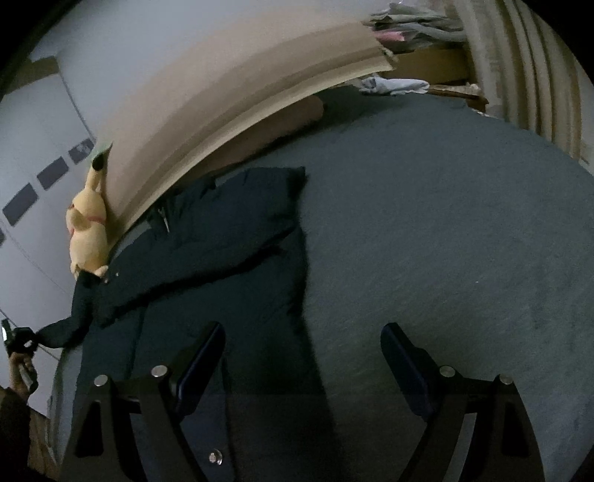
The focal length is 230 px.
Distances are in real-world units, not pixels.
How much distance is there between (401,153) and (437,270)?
236mm

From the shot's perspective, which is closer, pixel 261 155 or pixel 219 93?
pixel 219 93

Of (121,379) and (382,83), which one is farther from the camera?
(382,83)

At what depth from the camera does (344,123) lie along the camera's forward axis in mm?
505

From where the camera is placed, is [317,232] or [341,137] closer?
[317,232]

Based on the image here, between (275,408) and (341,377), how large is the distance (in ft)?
0.166

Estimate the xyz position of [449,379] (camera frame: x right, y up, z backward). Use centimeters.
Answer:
(5.5, -4.4, -6.3)

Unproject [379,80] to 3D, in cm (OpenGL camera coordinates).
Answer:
(29.0, 66.3, -60.9)

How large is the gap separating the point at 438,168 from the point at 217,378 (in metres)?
0.352

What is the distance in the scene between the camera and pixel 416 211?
217 mm

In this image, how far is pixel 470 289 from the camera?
0.144 m

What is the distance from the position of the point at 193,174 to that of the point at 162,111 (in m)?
0.210

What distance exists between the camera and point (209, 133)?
455 millimetres

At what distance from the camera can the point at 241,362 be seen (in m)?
0.164

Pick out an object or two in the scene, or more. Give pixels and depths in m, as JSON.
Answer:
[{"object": "beige headboard", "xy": [223, 97], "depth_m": 0.398}, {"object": "grey bed", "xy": [446, 241], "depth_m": 0.179}, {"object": "dark jacket", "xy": [223, 260], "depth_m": 0.248}]

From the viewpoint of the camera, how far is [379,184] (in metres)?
0.275

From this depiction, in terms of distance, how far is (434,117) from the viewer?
38.6cm

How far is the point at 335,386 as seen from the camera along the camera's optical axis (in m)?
0.140
